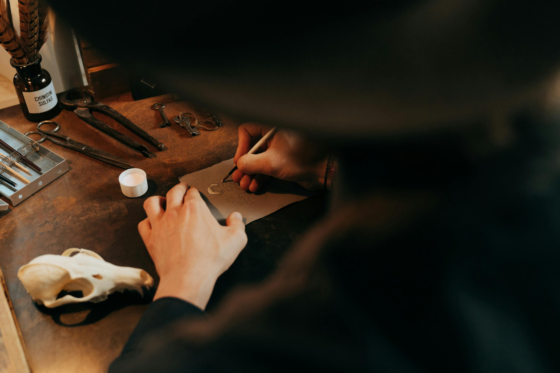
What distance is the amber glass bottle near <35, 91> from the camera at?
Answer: 72.2 cm.
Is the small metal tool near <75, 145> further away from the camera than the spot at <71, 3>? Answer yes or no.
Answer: Yes.
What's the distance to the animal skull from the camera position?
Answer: 51.1 cm.
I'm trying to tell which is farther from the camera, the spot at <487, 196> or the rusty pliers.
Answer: The rusty pliers.
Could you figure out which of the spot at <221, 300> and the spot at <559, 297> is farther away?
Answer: The spot at <221, 300>.
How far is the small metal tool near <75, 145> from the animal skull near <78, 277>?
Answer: 27.1 cm.
